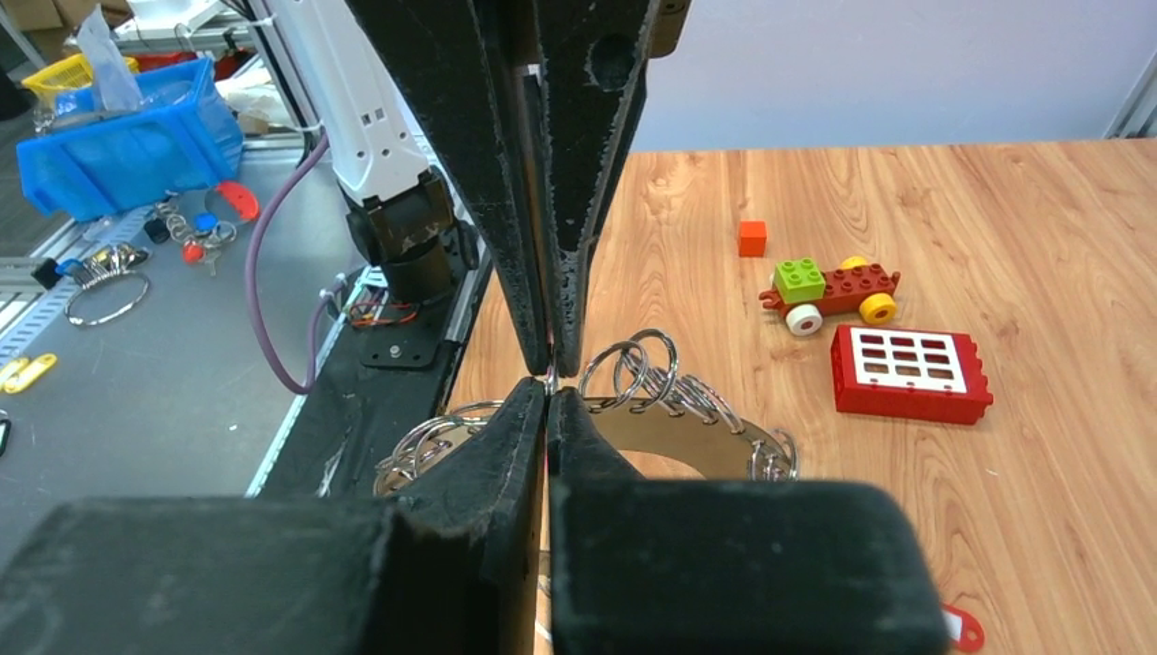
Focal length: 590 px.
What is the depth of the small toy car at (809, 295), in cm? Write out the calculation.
Physical size ≈ 11.4 cm
Endpoints: (763, 303), (897, 282)
Size in pixels = sqrt((897 - 763)^2 + (303 - 282)^2) = 136 px
Depth = focal length * physical size / size in pixels = 590 * 11.4 / 136 = 49.5 cm
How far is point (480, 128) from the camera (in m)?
0.100
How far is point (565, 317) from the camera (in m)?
0.130
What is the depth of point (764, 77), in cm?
68.5
